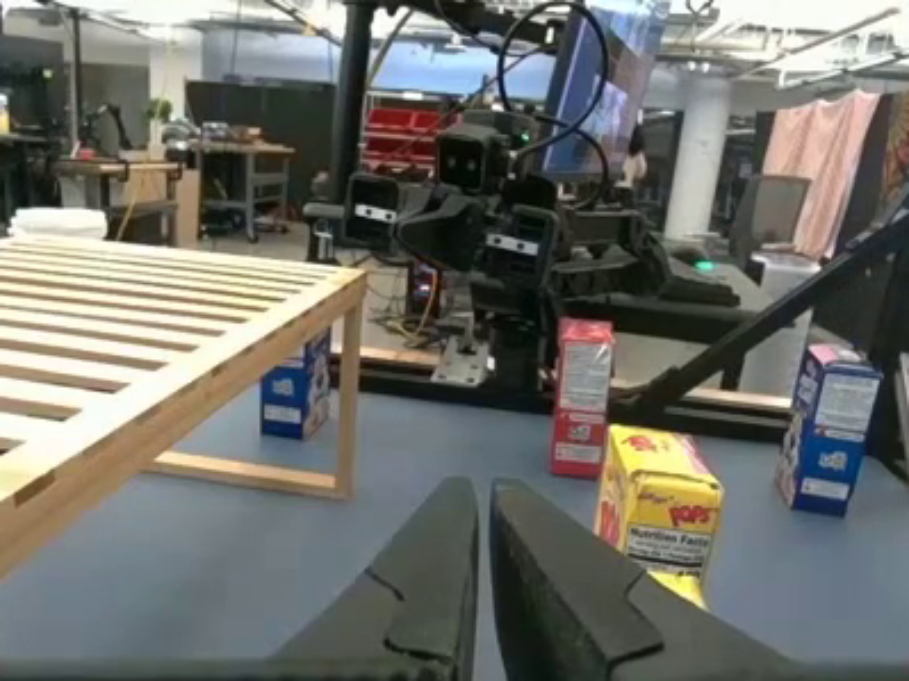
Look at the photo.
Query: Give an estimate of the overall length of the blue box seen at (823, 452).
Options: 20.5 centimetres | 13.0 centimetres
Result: 13.0 centimetres
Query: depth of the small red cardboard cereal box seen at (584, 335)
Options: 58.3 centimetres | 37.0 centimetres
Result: 58.3 centimetres
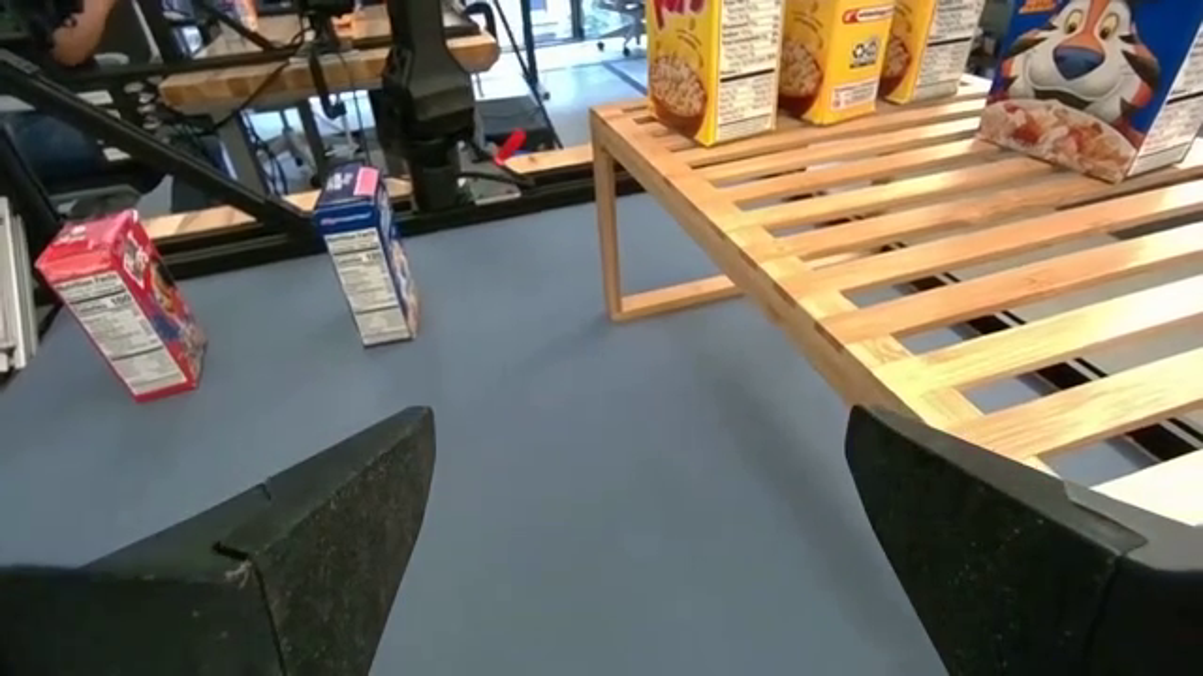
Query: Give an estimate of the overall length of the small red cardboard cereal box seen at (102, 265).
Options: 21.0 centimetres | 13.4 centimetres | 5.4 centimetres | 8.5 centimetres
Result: 13.4 centimetres
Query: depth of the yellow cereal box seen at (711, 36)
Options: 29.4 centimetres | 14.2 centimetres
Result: 29.4 centimetres
